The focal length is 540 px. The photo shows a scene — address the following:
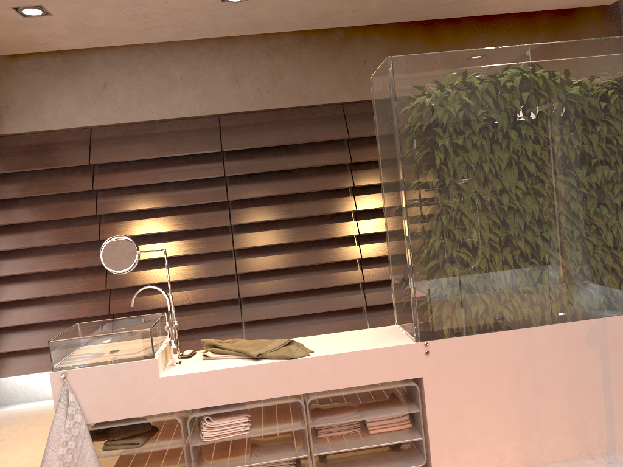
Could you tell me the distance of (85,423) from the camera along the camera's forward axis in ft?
7.07

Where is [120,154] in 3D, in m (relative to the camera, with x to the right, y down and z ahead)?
(-1.44, -0.60, 4.06)

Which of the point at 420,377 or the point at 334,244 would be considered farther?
the point at 334,244

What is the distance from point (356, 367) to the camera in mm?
2269

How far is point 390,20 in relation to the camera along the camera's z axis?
12.9 feet

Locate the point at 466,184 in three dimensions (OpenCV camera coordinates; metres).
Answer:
(0.65, -0.21, 2.27)

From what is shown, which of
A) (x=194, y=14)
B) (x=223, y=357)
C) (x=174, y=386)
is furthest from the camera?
(x=194, y=14)

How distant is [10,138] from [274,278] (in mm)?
2271

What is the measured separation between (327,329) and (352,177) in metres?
1.23

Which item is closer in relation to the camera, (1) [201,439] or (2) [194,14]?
(1) [201,439]

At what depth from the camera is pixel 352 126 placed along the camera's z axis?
4.22 meters

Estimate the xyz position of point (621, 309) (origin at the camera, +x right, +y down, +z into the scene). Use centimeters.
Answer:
(136, 33, 236)

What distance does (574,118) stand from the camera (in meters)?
2.30

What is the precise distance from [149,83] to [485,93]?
2.74 meters

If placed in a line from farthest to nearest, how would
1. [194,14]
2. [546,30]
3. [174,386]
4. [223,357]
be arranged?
[546,30] > [194,14] > [223,357] > [174,386]

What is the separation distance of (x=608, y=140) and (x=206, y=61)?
2.90 metres

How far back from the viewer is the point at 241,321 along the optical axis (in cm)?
418

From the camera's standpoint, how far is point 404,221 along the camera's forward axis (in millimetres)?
2255

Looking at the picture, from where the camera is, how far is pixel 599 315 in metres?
2.35

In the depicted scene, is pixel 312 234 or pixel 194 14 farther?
pixel 312 234

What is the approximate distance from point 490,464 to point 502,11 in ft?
10.5

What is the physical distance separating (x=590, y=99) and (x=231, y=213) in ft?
8.64

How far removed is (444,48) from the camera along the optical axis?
4.29 meters
